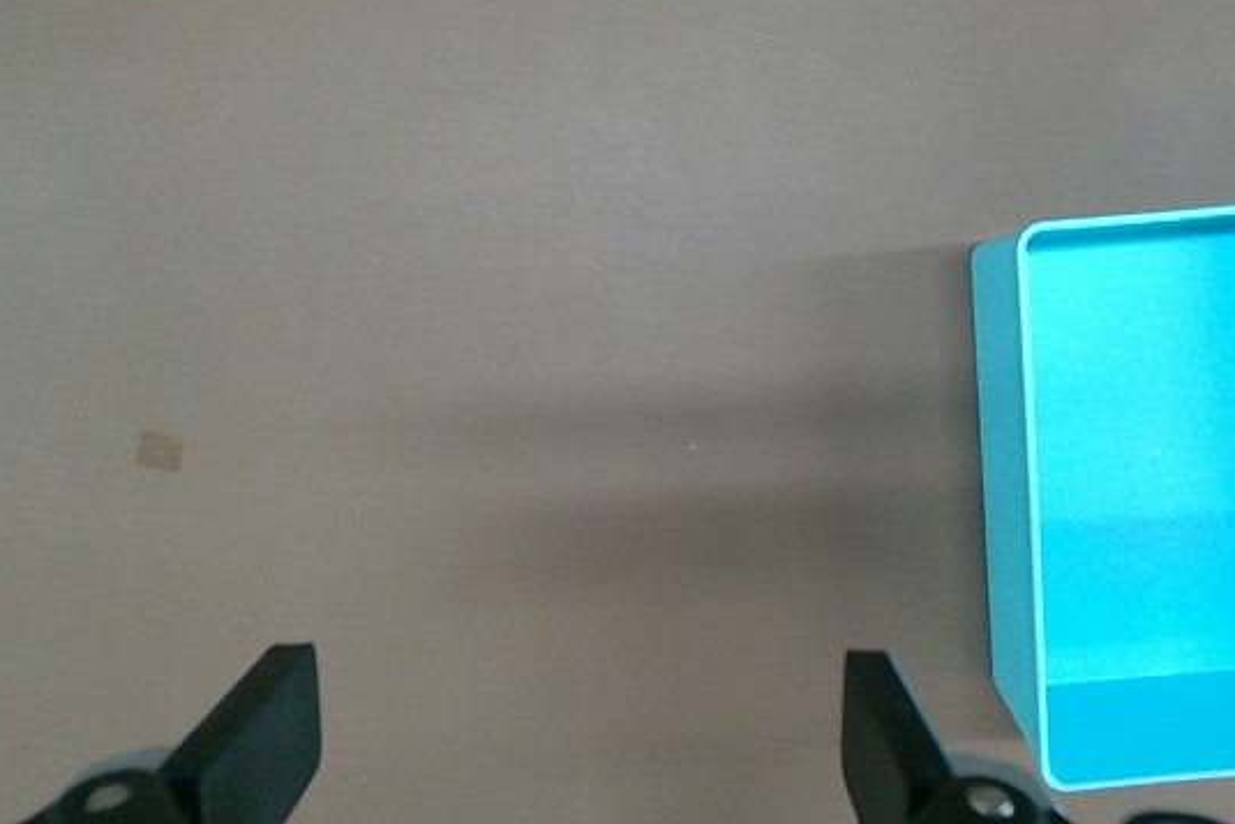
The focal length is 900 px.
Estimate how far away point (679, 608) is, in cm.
59.1
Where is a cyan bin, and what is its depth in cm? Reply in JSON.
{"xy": [1180, 365], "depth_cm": 57.4}
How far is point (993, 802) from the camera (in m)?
0.103
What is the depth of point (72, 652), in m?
0.597
